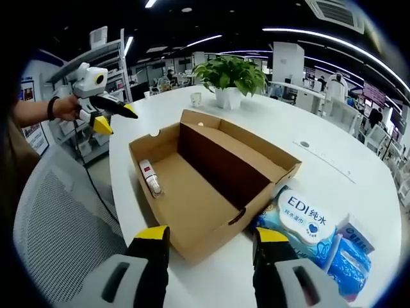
Measure the tube at pixel (150, 178) to the soft wipes pack at pixel (302, 217), straight line.
Options: 29.5 centimetres | 42.2 centimetres | 86.6 centimetres | 60.4 centimetres
29.5 centimetres
Looking at this photo, would you say the soft wipes pack at pixel (302, 217) is nearer to the camera than the tube at pixel (150, 178)?
Options: Yes | No
Yes
Does the gap between the lens and the point at (156, 128) exceed 40 centimetres?
Options: Yes | No
Yes
the point at (183, 132) or the point at (249, 196) nearer to camera
Options: the point at (249, 196) | the point at (183, 132)
the point at (249, 196)
Can you tell if the point at (147, 240) is closer to the camera than the point at (258, 150)?
Options: Yes | No
Yes
